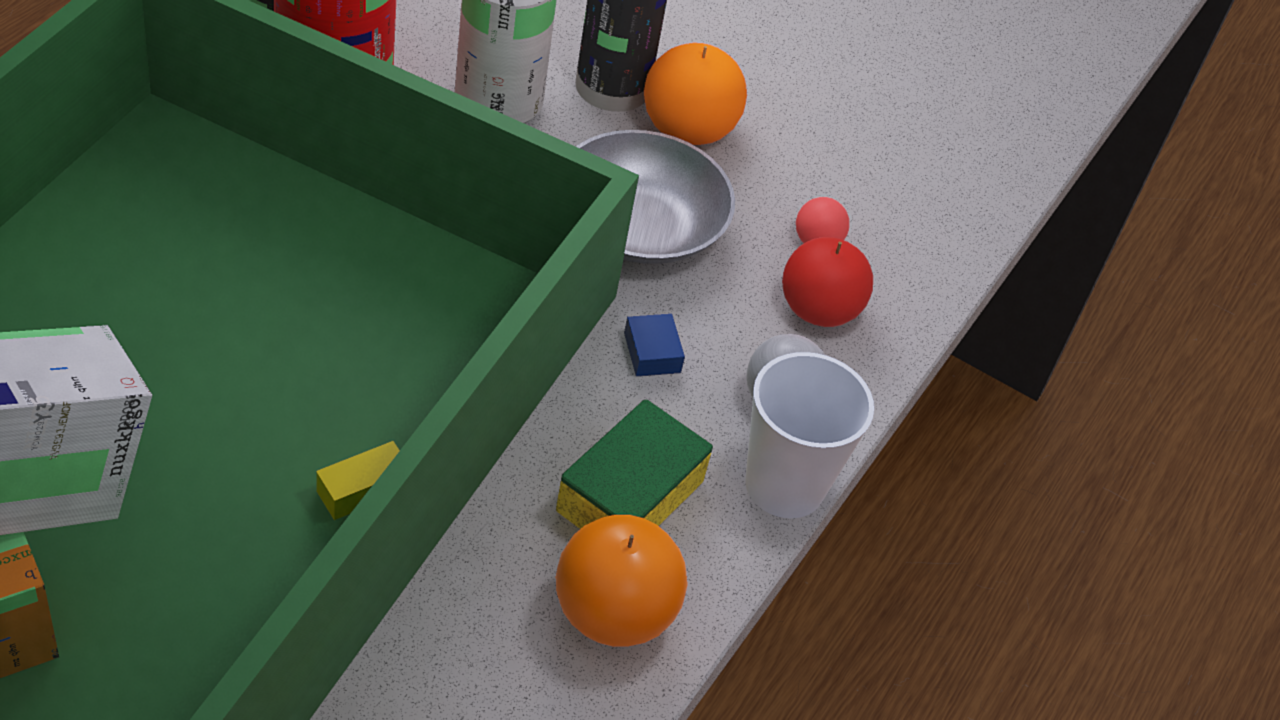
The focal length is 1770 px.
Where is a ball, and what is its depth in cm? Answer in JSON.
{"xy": [822, 220], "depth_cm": 129.0}
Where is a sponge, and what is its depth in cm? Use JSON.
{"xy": [635, 469], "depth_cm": 111.4}
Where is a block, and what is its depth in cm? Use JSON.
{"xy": [352, 479], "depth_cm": 109.7}
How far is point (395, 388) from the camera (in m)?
1.176
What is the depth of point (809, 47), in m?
1.474
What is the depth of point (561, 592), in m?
1.045
